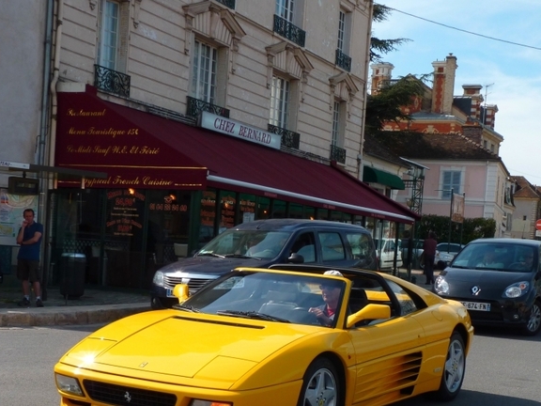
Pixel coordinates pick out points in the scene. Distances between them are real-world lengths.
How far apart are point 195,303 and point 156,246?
10.5m

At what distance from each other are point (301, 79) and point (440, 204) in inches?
1295

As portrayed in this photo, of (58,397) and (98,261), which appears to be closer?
(58,397)

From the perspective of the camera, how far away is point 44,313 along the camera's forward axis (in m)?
12.4

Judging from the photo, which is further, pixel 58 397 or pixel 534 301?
pixel 534 301

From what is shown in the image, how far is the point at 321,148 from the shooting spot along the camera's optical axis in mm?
28010

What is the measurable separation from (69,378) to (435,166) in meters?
53.5

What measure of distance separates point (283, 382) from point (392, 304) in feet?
7.33

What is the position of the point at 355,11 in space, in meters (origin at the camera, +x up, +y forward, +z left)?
(6.69, 29.74, -2.98)

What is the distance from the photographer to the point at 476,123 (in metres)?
64.4

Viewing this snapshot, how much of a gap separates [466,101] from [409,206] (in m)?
37.1

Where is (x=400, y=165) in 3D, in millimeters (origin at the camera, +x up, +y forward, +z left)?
(1650, 37783, -5784)

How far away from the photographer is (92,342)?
600cm

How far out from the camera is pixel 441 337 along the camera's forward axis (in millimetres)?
7841

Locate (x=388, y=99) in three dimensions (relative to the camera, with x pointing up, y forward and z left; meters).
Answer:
(4.86, 39.78, -5.52)

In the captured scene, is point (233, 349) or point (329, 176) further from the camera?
point (329, 176)

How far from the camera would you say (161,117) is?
19.8 meters

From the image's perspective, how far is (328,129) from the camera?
28.4 m

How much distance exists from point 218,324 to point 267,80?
18759 mm

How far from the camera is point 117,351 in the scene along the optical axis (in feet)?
18.9

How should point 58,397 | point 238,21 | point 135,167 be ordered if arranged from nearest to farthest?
point 58,397, point 135,167, point 238,21

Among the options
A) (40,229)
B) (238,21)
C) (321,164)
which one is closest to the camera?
(40,229)

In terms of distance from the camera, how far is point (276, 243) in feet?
43.8
